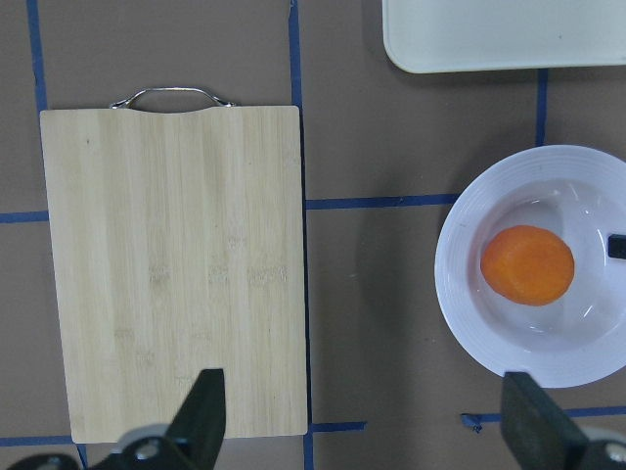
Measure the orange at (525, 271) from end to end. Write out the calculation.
Actual size ≈ 7.2 cm
Endpoints: (511, 300), (546, 230)
Apparent size = √((546 - 511)² + (300 - 230)²) = 78 px
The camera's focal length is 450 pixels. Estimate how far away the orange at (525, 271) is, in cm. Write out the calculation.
Distance from the camera = focal length · actual size / apparent size = 450 · 7.2 / 78 = 41.5 cm
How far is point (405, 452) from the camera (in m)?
0.489
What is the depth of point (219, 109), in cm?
42.2
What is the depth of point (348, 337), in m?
0.468
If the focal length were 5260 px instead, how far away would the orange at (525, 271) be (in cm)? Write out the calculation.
Distance from the camera = focal length · actual size / apparent size = 5260 · 7.2 / 78 = 485.5 cm
